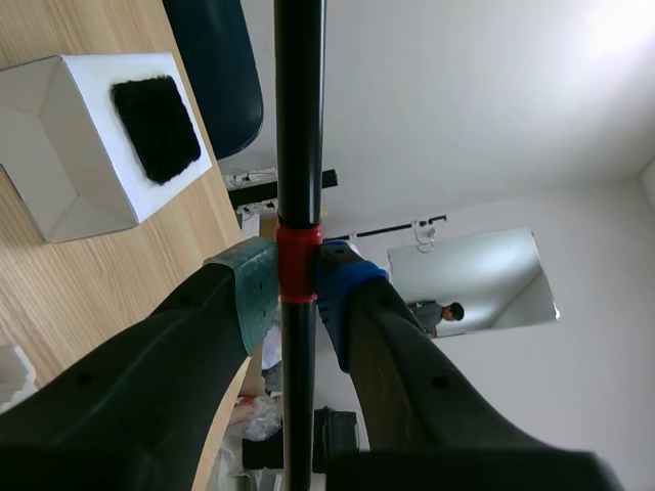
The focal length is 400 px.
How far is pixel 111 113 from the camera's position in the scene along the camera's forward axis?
0.266 m

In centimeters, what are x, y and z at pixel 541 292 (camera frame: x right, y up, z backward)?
(133.9, -31.5, -256.4)

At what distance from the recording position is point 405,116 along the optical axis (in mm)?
1802

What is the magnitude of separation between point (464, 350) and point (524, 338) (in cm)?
37.7

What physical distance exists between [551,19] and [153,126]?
5.160 ft

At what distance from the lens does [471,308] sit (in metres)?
2.637

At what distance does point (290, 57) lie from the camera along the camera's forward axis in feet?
0.308

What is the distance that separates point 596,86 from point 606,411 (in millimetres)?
1830

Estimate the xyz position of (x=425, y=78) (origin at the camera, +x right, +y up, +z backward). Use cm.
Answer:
(36.6, 66.2, -160.0)

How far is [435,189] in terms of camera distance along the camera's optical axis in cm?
244.8

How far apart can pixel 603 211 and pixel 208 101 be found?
2738 mm

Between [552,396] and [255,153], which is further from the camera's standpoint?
[552,396]

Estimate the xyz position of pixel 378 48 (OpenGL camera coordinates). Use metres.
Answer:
(0.160, 0.708, -1.448)

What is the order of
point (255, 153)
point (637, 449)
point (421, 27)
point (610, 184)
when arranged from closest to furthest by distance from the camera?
point (421, 27)
point (255, 153)
point (637, 449)
point (610, 184)

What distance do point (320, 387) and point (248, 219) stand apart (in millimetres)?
1184

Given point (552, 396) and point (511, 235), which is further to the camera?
point (511, 235)

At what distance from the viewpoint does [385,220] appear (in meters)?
2.804

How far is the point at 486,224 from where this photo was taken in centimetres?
266.2

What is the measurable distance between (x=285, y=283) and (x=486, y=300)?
2.727 metres

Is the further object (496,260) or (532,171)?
(496,260)

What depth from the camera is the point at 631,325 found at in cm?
239.1

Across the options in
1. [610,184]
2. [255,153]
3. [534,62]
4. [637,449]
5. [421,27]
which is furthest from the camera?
[610,184]

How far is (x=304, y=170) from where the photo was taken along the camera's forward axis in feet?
0.352
